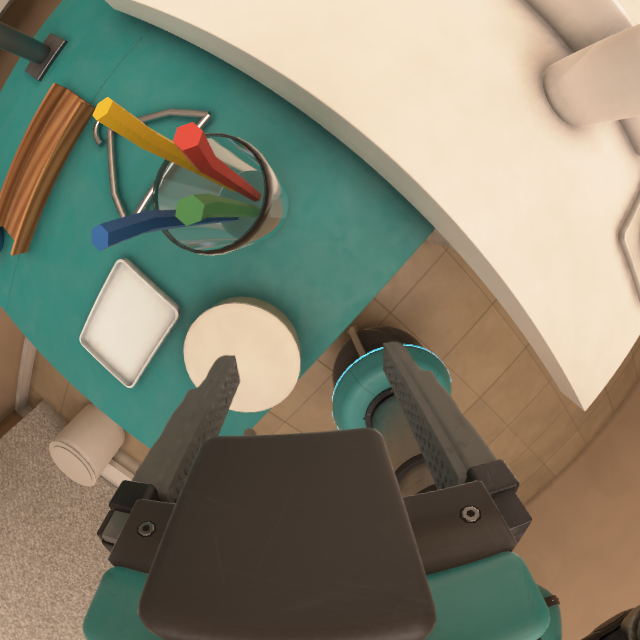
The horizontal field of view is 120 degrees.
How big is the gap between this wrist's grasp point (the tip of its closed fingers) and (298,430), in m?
1.207

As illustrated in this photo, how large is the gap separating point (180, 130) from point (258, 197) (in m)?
0.167

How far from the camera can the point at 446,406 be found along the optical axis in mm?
101

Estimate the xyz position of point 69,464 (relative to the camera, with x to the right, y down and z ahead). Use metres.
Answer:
(-1.130, 0.652, 0.941)

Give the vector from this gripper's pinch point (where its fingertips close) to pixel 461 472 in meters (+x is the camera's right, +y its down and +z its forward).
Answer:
(0.045, 0.018, -0.096)

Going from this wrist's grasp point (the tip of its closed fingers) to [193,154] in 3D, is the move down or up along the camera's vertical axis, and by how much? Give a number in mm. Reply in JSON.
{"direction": "up", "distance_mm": 78}

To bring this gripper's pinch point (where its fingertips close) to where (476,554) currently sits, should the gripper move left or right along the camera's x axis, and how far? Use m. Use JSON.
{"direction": "right", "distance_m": 0.034}

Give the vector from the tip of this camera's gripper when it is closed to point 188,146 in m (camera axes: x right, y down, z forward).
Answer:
(-0.035, -0.077, -0.089)

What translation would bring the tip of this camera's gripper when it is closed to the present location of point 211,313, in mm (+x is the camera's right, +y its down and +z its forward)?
(-99, -30, 116)

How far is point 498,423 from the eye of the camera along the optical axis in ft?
4.351

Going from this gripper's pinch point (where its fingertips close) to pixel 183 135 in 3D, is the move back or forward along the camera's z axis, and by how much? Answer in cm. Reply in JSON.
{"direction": "back", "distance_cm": 9.0}

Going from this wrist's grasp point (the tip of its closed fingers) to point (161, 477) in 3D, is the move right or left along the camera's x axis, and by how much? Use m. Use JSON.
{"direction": "left", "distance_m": 0.042}

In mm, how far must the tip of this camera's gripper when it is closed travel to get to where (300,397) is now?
1102

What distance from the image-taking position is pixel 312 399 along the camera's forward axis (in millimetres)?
1231

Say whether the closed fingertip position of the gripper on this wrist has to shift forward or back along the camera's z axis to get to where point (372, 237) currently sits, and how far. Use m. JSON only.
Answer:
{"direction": "forward", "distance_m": 0.135}

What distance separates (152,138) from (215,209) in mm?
45

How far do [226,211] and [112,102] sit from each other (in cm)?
7.3

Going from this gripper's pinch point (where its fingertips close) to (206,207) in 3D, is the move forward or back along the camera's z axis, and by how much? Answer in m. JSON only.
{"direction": "back", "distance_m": 0.077}

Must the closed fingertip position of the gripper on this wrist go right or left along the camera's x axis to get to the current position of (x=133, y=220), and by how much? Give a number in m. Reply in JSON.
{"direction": "left", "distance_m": 0.067}

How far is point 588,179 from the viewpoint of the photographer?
0.675 ft
